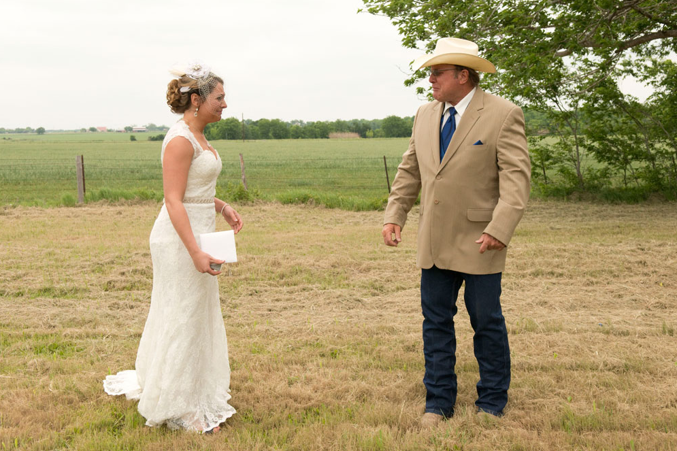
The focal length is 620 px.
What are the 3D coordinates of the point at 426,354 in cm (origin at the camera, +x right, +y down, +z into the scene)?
(53, 79, 375)

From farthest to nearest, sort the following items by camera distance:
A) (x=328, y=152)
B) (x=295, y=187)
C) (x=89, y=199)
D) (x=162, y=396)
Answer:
1. (x=328, y=152)
2. (x=295, y=187)
3. (x=89, y=199)
4. (x=162, y=396)

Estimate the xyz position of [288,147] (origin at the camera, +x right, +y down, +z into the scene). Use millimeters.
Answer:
(-4480, -7057, 55609)

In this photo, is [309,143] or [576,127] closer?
[576,127]

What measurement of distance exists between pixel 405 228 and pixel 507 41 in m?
4.24

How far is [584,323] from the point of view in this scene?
553 centimetres

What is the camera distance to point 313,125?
3134 inches

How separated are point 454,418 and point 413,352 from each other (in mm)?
1288

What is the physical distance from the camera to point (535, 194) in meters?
16.5

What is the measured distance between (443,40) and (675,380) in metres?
2.68

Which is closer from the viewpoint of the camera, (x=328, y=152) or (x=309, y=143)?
(x=328, y=152)

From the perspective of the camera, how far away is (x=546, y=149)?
16.6 m

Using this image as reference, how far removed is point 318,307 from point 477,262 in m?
3.07

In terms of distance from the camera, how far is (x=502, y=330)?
358 centimetres

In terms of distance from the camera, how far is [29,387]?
405cm

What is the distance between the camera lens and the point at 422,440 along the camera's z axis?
130 inches

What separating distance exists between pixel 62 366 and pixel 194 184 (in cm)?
200

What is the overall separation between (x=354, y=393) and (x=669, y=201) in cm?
1327

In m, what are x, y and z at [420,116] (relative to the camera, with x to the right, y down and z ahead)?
(0.50, -0.66, 3.77)

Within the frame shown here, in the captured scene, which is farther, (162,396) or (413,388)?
(413,388)

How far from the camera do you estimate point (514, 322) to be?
5565mm

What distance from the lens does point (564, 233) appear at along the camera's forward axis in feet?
34.5

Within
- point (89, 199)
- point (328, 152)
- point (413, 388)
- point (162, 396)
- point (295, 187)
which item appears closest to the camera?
point (162, 396)
